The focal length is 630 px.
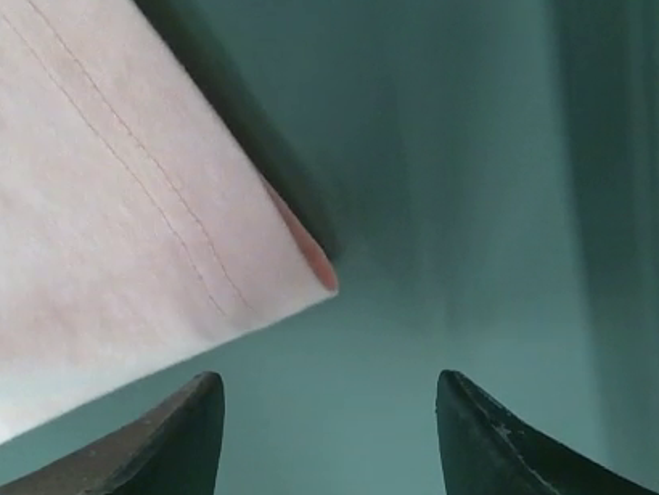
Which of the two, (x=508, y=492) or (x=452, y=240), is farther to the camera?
(x=452, y=240)

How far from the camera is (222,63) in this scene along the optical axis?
130 mm

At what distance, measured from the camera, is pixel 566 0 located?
11.8cm

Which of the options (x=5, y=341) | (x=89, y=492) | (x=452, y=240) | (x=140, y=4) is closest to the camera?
(x=89, y=492)

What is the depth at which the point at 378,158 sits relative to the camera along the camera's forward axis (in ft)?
0.451

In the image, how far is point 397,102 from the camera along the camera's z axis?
0.429 feet

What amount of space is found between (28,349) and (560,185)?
0.474ft

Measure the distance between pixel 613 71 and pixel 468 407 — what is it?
0.071m

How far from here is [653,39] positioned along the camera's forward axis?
12.0cm

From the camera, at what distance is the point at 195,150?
5.43 inches

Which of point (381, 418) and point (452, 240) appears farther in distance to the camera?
point (381, 418)

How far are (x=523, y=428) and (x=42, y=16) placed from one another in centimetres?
11.8

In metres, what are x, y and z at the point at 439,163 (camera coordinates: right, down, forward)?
(0.024, -0.018, 0.137)

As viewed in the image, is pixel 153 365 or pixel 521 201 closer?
pixel 521 201

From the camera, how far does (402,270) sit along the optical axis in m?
0.152

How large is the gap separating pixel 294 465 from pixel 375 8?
0.134 m

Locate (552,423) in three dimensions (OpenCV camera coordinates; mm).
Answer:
(63, 50, 173)

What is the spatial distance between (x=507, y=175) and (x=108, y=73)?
0.281 ft

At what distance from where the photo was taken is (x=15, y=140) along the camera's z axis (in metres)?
0.141

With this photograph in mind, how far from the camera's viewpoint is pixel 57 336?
0.170 m

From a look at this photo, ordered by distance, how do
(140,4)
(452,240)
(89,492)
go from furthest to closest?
(452,240) > (140,4) > (89,492)

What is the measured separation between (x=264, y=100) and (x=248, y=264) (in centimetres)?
4.0

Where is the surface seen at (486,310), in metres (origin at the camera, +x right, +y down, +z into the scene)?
(0.039, 0.016, 0.155)
